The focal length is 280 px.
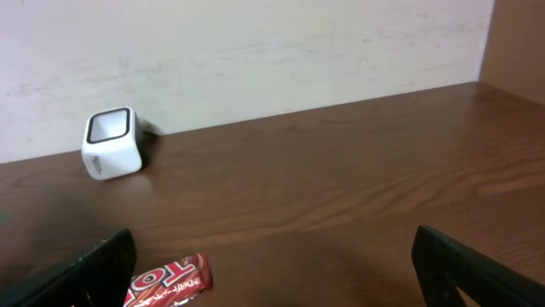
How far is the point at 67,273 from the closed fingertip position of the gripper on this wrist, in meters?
0.057

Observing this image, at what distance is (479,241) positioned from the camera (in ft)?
0.898

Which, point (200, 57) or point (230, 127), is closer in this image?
point (200, 57)

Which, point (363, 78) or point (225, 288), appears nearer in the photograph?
point (225, 288)

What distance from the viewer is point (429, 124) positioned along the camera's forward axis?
48.6 cm

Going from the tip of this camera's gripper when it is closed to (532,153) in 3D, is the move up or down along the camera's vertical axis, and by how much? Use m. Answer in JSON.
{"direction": "up", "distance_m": 0.033}

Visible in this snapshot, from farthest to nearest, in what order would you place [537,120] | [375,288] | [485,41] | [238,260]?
[485,41] > [537,120] > [238,260] > [375,288]

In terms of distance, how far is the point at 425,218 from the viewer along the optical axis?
1.012 feet

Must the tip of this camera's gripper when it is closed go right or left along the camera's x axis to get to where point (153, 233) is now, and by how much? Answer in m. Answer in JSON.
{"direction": "left", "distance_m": 0.146}

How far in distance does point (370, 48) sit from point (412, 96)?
147 mm

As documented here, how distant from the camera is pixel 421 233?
0.091 meters

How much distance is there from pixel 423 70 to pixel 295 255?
0.521 meters

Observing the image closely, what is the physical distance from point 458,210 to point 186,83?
49.4 cm

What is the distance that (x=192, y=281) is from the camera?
0.259m

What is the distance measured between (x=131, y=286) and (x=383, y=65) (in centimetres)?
58.1

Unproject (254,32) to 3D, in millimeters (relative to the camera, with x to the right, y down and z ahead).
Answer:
(-30, -225, 519)

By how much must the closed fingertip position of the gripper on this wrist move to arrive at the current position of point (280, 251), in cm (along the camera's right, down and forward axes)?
(1.2, 7.2, 20.2)

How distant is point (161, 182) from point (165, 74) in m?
0.223

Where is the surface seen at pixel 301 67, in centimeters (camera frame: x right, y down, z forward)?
(6.3, -17.2, 56.3)

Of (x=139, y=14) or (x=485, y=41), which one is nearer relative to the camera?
(x=139, y=14)

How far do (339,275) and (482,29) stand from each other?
61.2cm

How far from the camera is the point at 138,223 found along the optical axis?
367 mm

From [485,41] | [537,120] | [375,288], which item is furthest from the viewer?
[485,41]

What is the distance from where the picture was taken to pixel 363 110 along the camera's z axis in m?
0.576

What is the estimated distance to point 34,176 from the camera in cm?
52.2

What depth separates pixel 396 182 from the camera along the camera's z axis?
1.207ft

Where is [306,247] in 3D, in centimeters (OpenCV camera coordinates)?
(3.9, 10.2, 29.7)
